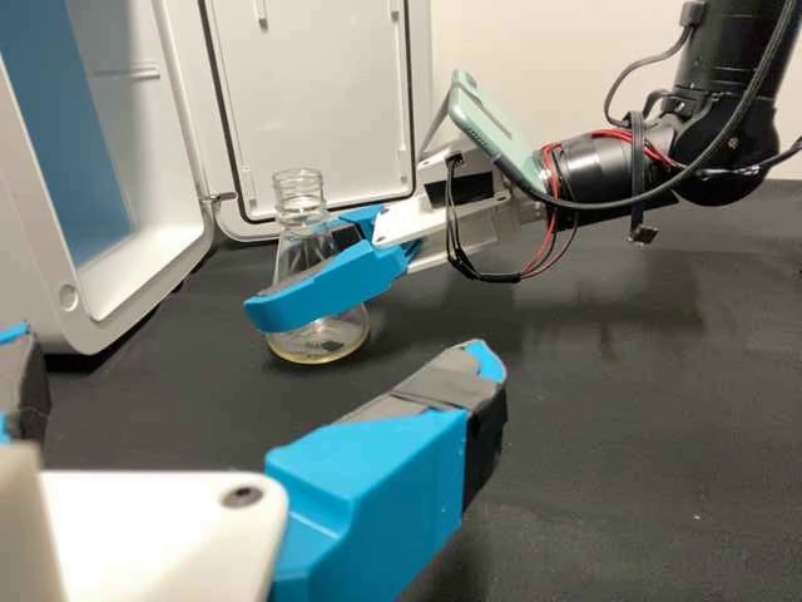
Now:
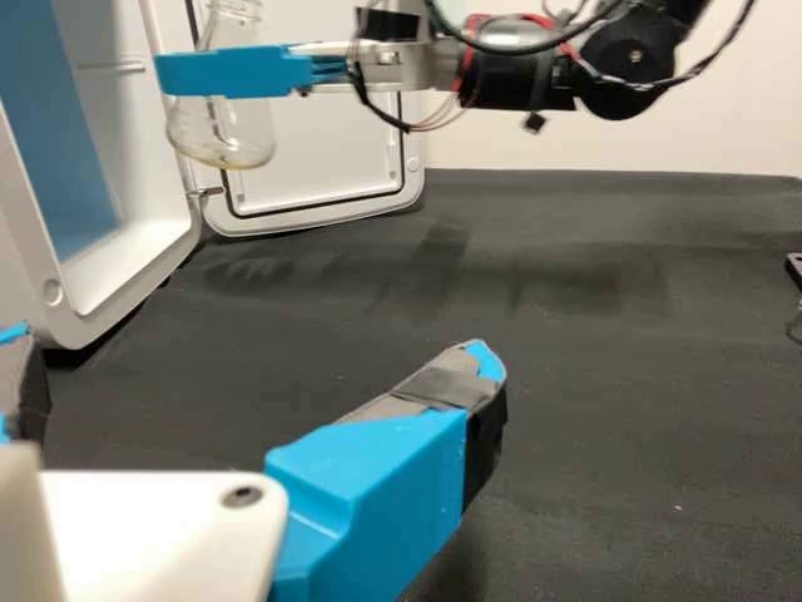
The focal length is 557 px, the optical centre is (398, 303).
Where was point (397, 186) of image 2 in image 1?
[408, 191]
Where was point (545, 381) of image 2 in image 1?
[559, 388]
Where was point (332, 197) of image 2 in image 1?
[344, 202]
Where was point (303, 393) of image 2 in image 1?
[316, 398]
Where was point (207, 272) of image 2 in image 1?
[220, 278]
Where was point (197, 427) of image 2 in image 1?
[210, 432]
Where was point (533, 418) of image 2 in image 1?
[547, 424]
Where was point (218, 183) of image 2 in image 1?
[231, 189]
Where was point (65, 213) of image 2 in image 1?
[80, 220]
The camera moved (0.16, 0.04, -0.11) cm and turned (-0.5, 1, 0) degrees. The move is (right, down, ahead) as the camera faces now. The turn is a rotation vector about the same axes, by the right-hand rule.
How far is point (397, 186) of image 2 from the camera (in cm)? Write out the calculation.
Same point in image 1: (408, 191)
Lens distortion: small
With the camera's turn undone = (408, 191) rotated by (0.5, -1, 0) degrees = (398, 186)
Parallax in x = 398 - 397 = 1 px, too small to triangulate
Estimated depth ≈ 69.1 cm
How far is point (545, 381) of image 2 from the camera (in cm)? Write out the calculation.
Same point in image 1: (559, 388)
Lens distortion: small
With the camera's turn undone = (559, 388) rotated by (0.5, -1, 0) degrees = (548, 383)
Parallax in x = 548 - 545 = 3 px, too small to triangulate
Estimated depth ≈ 37.4 cm
